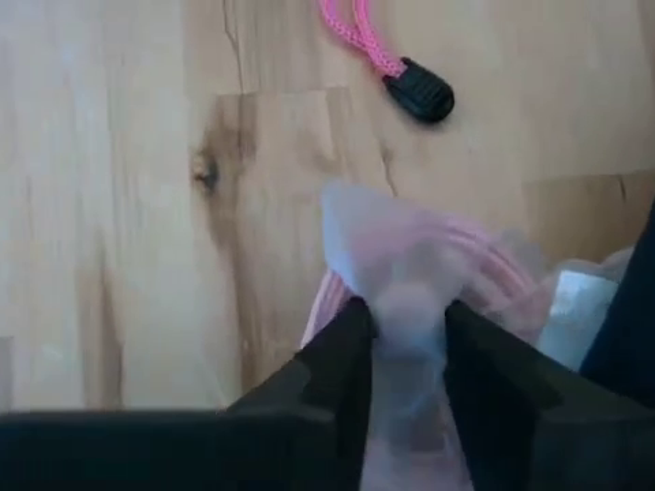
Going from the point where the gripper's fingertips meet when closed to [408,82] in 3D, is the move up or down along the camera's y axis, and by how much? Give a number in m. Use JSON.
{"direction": "up", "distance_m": 0.061}

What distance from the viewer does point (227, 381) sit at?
105 mm

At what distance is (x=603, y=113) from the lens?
0.113 metres

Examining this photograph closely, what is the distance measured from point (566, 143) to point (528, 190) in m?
0.017

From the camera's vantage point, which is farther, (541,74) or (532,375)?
(541,74)

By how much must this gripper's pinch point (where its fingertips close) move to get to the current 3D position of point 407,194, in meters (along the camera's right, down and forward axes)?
(0.000, -0.032, 0.003)

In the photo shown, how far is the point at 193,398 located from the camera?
0.105m

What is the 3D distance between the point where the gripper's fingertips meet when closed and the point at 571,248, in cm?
4.6

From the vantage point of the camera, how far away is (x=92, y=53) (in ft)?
0.389

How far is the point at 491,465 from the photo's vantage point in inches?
2.83

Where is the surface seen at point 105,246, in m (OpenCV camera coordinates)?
(-0.053, 0.000, 0.111)

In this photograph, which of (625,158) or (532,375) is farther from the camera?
(625,158)

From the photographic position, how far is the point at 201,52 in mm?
118

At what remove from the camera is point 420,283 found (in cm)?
10.2

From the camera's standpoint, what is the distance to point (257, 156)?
0.373 feet

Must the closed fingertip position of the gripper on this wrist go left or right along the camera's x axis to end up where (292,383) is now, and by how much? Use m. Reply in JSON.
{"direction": "left", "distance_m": 0.025}

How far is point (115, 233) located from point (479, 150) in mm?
93

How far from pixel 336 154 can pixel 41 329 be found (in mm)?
81

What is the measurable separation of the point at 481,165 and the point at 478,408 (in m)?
0.062

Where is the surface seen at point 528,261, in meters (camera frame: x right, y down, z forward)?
(0.049, 0.004, 0.104)

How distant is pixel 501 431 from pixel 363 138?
76 mm

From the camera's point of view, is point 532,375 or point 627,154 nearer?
point 532,375

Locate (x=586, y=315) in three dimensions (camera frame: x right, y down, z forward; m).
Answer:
(0.059, 0.016, 0.096)

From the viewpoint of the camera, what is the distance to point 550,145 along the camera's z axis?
11.2 cm
